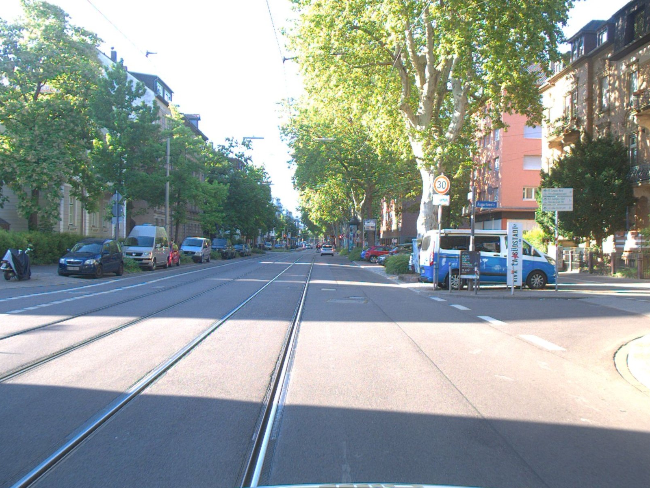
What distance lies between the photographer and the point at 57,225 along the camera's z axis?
4076 cm

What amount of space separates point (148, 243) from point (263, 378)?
30918 millimetres

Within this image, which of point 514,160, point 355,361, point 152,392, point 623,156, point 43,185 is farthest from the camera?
point 514,160

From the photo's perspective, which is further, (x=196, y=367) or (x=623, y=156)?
(x=623, y=156)

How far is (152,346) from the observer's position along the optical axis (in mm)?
9669

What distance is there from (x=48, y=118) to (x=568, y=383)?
34084mm

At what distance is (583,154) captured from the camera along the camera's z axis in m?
35.8

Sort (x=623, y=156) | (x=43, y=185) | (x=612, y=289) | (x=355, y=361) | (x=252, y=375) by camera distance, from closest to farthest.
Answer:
(x=252, y=375), (x=355, y=361), (x=612, y=289), (x=43, y=185), (x=623, y=156)

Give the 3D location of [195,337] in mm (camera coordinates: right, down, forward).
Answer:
(-2103, 1441, 10696)

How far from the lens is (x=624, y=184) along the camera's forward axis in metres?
33.8

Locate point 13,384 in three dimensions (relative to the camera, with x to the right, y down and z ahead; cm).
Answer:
(-330, 142, 701)

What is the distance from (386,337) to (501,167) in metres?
54.3

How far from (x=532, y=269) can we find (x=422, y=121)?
14.2 metres

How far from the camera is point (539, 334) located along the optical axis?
36.6 ft

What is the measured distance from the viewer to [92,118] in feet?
110

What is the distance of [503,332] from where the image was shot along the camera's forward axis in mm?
11377

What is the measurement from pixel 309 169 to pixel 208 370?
56.6 m

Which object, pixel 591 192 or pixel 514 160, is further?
pixel 514 160

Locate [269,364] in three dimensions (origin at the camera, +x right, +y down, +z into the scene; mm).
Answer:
(-705, 1459, 8334)

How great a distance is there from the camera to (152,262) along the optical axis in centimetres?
3625

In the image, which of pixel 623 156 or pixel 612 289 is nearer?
pixel 612 289

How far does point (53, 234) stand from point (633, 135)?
32.8 meters

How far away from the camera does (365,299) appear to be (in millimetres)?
18632
